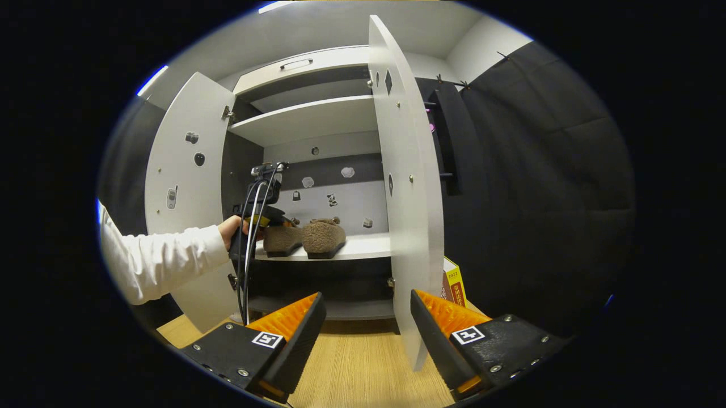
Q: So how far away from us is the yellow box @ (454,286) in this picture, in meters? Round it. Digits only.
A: 0.42
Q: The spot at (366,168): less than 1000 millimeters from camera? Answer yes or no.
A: Yes.
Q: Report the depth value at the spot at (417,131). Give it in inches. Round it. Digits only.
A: 5
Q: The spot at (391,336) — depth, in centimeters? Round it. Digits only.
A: 41
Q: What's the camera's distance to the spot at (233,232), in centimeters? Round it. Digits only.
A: 29
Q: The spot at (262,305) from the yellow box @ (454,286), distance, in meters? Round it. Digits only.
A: 0.59
